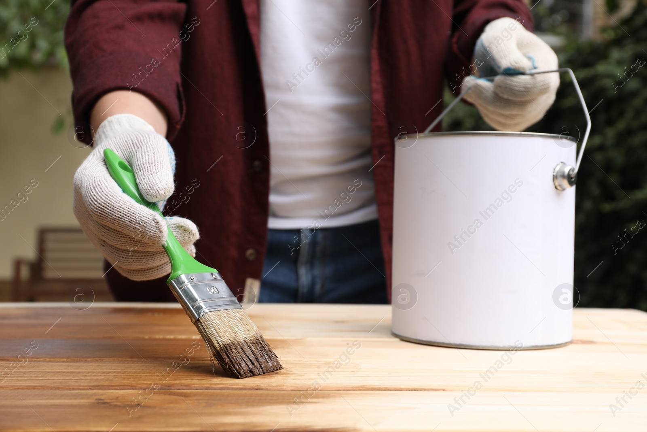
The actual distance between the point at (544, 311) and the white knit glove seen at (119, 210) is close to 15.3 inches.
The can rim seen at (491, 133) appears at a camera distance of 30.7 inches.
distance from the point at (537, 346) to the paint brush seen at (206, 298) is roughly 12.1 inches
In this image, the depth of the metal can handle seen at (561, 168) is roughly 31.6 inches.
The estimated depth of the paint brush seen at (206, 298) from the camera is 29.4 inches.
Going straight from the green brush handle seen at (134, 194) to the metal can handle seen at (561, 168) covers 15.1 inches.
